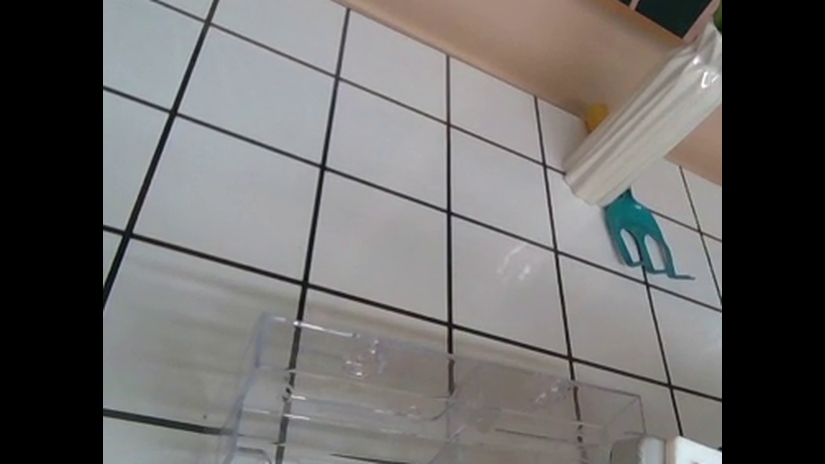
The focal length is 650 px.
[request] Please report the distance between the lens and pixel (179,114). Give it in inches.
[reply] Around 17.1 inches
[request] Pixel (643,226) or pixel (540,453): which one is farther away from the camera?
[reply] Pixel (643,226)
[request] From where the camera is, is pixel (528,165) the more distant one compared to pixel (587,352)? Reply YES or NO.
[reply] YES
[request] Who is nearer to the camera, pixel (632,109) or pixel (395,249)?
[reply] Pixel (395,249)
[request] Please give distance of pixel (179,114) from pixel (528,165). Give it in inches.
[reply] Around 11.5 inches
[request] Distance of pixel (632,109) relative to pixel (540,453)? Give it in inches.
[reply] Around 11.4 inches
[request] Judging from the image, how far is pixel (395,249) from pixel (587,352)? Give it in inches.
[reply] Around 6.5 inches
